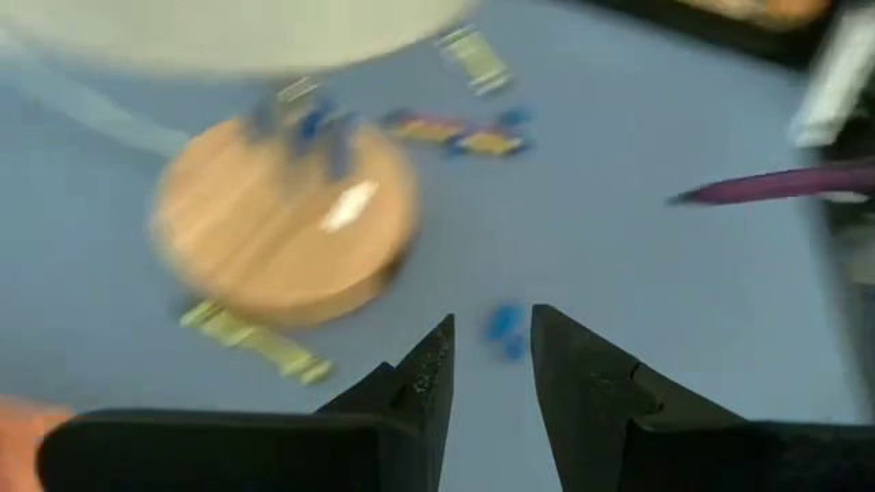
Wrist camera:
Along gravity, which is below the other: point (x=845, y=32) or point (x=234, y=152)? Point (x=234, y=152)
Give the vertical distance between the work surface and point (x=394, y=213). 3.2 centimetres
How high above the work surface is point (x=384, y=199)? 3.2 centimetres
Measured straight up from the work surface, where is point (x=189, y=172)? 3.2 centimetres
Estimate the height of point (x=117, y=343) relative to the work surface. 0.0 centimetres
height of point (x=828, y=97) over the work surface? 2.7 centimetres
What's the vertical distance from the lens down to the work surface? 24.3 centimetres
